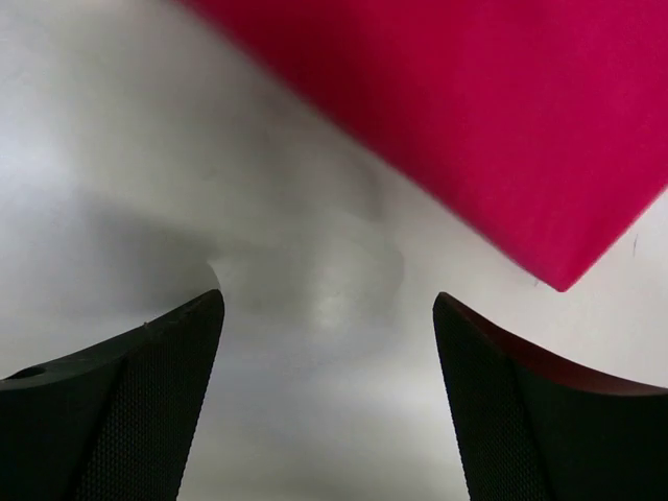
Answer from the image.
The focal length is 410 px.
Query: Would you say point (398, 122) lies more than 30 centimeters from where the camera is?
Result: No.
Query: Who's closer to the camera, point (309, 266) or point (475, 449)?
Result: Point (475, 449).
Query: How long would a straight line from point (91, 303) to point (398, 122) be?
Result: 11.8 centimeters.
